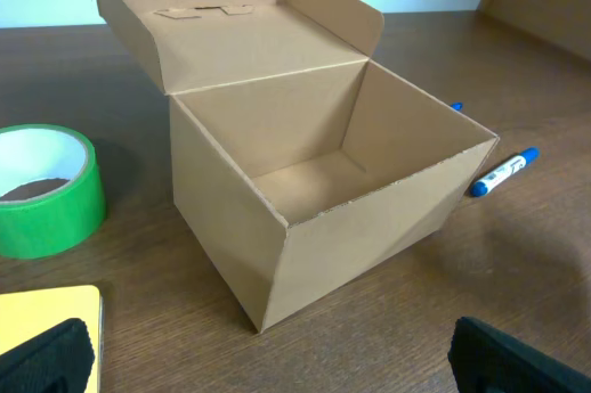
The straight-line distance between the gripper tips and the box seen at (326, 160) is 29.6 centimetres.
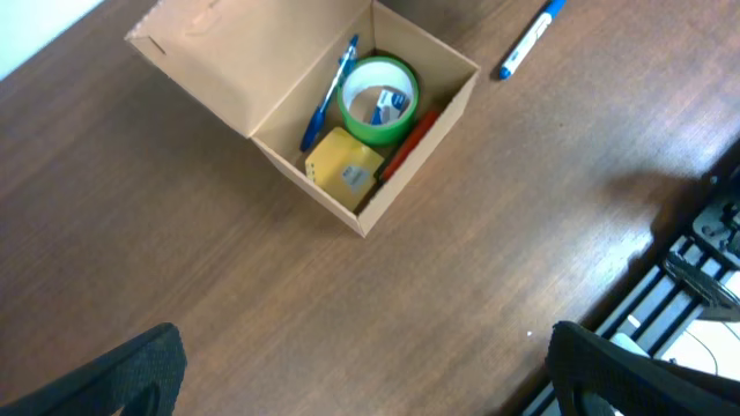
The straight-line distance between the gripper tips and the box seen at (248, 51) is 36.0 centimetres.
